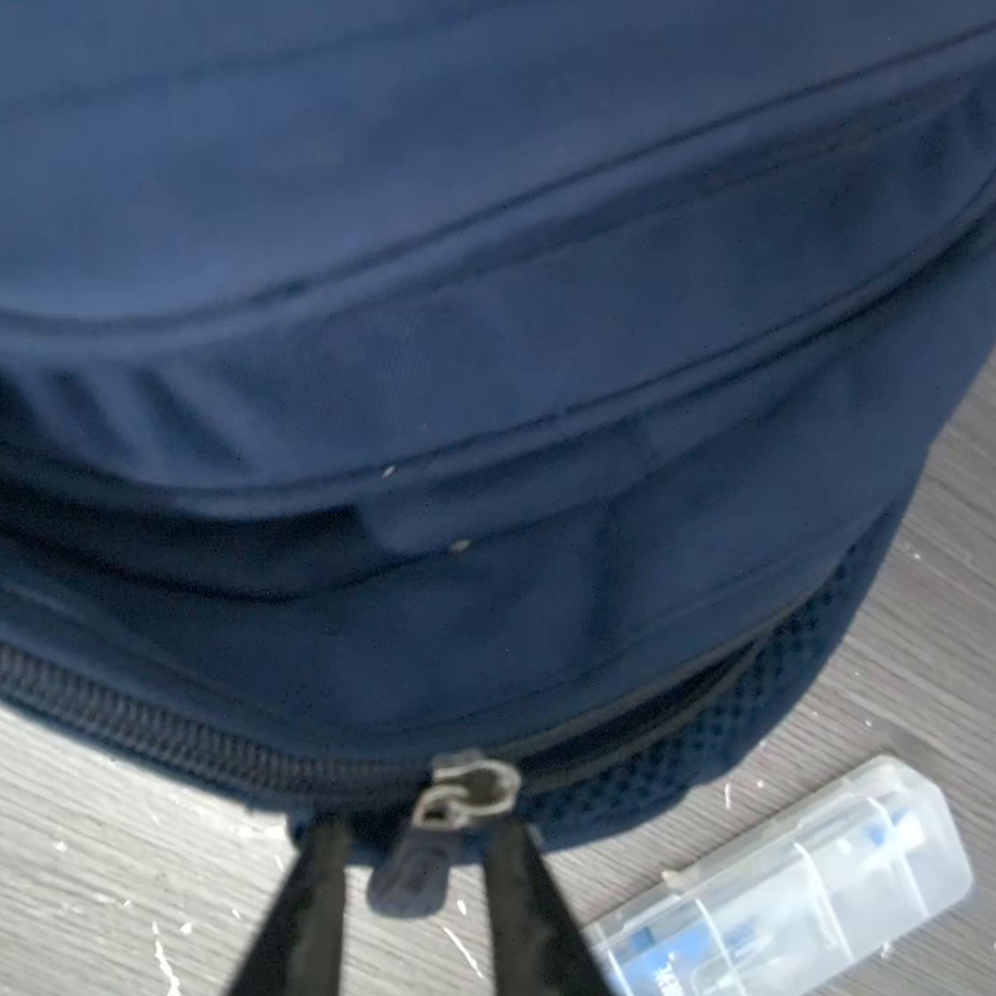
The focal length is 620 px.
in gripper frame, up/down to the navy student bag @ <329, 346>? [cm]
6.3 cm up
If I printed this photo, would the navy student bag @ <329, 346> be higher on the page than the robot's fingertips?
yes
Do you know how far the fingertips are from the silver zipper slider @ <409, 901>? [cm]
1.6 cm
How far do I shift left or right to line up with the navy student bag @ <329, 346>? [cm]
1.3 cm left
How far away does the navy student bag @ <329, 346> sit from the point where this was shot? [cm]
9.3 cm
